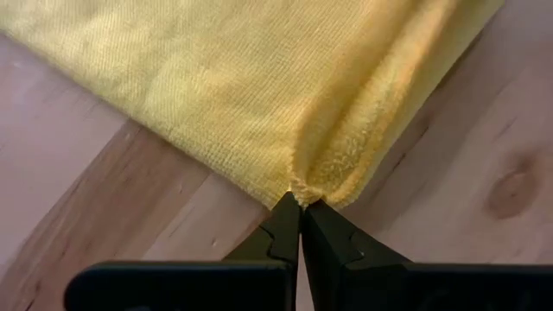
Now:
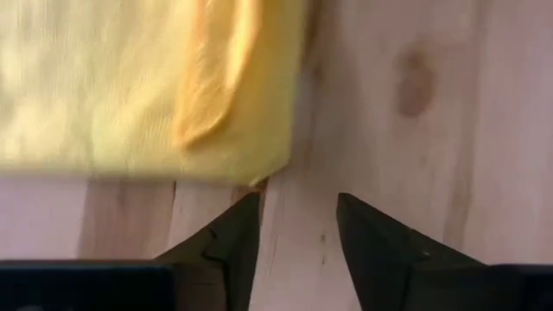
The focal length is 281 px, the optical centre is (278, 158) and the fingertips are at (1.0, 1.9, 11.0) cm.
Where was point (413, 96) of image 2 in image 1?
[505, 197]
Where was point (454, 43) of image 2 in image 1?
out of view
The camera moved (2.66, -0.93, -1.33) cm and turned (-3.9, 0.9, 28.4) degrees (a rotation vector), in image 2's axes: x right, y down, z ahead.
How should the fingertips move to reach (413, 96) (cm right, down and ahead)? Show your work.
In image 1: (505, 197)
Lens distortion: small
Corrected for the turn = (505, 197) rotated by (3.9, -0.9, -28.4) degrees = (486, 68)
Parallax in x = 486 - 413 = 73 px
Pixels from centre = 486 - 278 = 208 px
Depth = (focal length · move right - pixels from centre · move ahead) / parallax = (281 · 2.66 - 208 · (-1.33)) / 73 = (747.46 - (-276.64)) / 73 = 1024.1 / 73 = 14.0 cm
Right of the camera = (x - centre x) · depth / focal length = (413 - 278) · 14.0 / 281 = 6.7 cm
Down from the camera = (y - centre y) · depth / focal length = (96 - 158) · 14.0 / 281 = -3.1 cm
Offset = (right, down, depth) - fingertips = (6.7, -3.1, 14.0) - (1.0, 1.9, 11.0) = (5.7, -5.0, 3.0) cm
Between the fingers? no
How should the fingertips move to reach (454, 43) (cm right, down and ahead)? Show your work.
In image 1: out of view, so can't triangulate
Estimated depth ≈ 13.5 cm
Right of the camera ≈ 8.6 cm
Down from the camera ≈ -5.6 cm
Offset = (right, down, depth) - fingertips = (8.6, -5.6, 13.5) - (1.0, 1.9, 11.0) = (7.6, -7.5, 2.5) cm
Between the fingers? no
